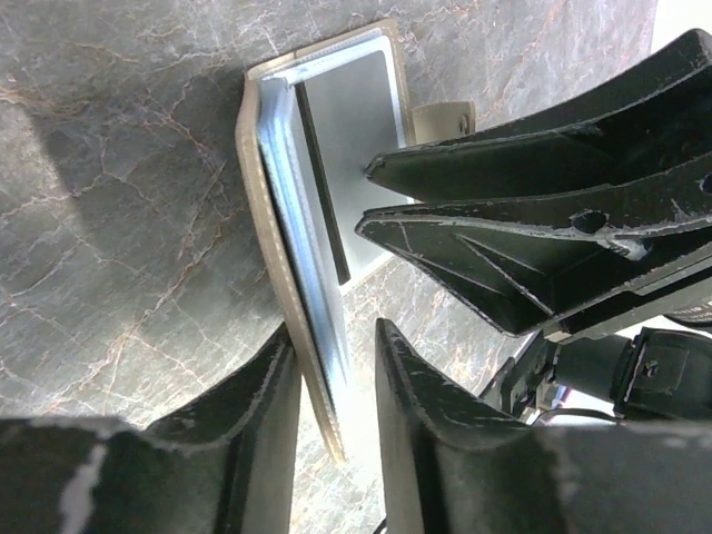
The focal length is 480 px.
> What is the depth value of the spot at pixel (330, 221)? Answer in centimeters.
19.8
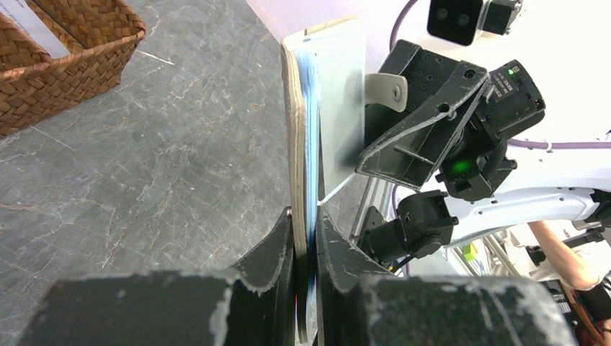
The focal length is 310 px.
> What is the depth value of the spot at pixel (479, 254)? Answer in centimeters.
107.4
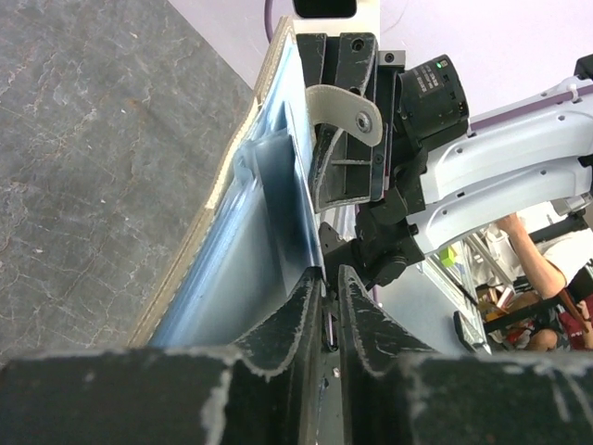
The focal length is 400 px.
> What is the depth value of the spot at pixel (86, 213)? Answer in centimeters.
34.4
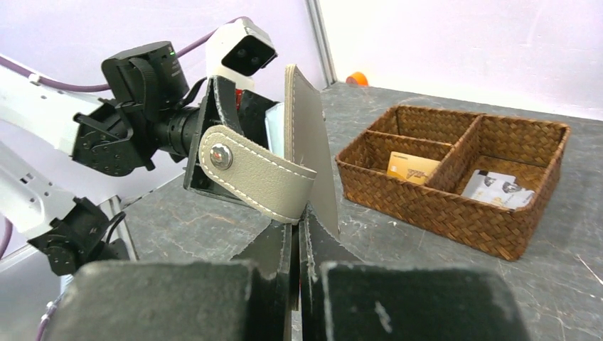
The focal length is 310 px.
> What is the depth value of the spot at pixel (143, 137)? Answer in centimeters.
33.6
